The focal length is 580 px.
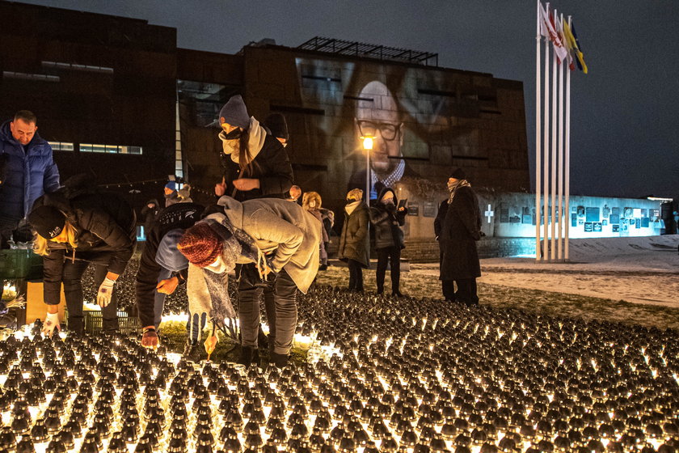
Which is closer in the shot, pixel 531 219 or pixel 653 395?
pixel 653 395

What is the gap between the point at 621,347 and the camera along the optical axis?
5.01 metres

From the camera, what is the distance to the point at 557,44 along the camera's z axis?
17734 millimetres

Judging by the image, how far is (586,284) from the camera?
37.6ft

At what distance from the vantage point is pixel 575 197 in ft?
87.9

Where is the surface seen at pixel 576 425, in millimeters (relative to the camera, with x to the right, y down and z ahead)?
(1214, 1016, 2979)

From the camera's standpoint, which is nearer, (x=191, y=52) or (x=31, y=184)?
(x=31, y=184)

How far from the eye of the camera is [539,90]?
17688 mm

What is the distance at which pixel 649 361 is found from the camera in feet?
14.9

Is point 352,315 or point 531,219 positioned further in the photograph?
point 531,219

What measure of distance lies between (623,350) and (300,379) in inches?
113

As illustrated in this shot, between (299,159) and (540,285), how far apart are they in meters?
17.8

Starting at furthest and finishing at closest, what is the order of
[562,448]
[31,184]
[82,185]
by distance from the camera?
[31,184], [82,185], [562,448]

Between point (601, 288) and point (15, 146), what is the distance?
9.57m

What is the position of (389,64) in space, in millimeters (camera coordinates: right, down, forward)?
(2591, -8447, 30328)

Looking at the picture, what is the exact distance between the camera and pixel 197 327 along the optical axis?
3938 millimetres

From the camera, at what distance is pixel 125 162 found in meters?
24.1

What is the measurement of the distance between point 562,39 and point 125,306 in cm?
1596

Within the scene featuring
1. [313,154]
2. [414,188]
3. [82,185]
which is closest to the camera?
[82,185]

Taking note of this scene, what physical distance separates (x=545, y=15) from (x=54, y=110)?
1865 cm

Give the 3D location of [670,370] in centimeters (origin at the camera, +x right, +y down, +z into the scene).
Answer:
(242, 106, 426)

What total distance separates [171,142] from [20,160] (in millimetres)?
19986

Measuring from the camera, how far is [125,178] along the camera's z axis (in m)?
24.0
